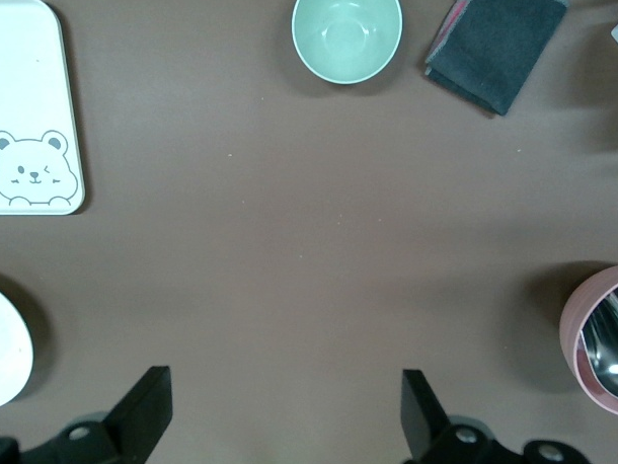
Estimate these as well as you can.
[request] Where along the depth axis is the surface at 184,82, counting from the camera?
A. 82.5 inches
B. 40.3 inches
C. 19.7 inches
D. 169.1 inches
[reply] C
[request] Where along the depth axis is the surface at 337,350, counting from the camera?
A. 22.4 inches
B. 9.7 inches
C. 14.7 inches
D. 6.4 inches
[reply] A
[request] Where along the depth axis is the pink cup @ 589,368, counting from the camera?
A. 10.2 inches
B. 18.8 inches
C. 3.1 inches
D. 5.6 inches
[reply] B
[request] Where along the depth axis is the surface at 534,334, counting from the camera?
A. 21.5 inches
B. 11.7 inches
[reply] A
[request] Where along the depth axis is the surface at 78,382, counting from the camera?
A. 11.7 inches
B. 5.7 inches
C. 23.9 inches
D. 48.7 inches
[reply] C
[request] Where along the depth axis is the surface at 466,228, counting from the camera?
A. 6.7 inches
B. 20.4 inches
C. 3.9 inches
D. 11.7 inches
[reply] B
[request] In this picture, how far from the camera is the surface at 616,424?
A. 22.3 inches
B. 9.2 inches
C. 5.9 inches
D. 14.3 inches
[reply] A
